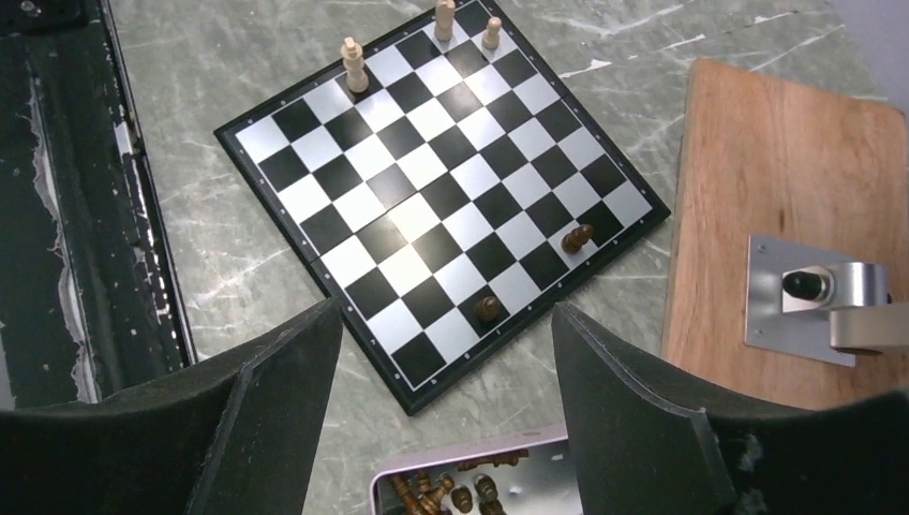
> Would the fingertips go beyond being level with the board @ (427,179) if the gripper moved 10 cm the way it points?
no
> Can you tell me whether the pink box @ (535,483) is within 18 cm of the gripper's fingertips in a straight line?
no
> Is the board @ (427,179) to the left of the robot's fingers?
yes
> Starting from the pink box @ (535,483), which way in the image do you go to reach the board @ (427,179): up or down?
up
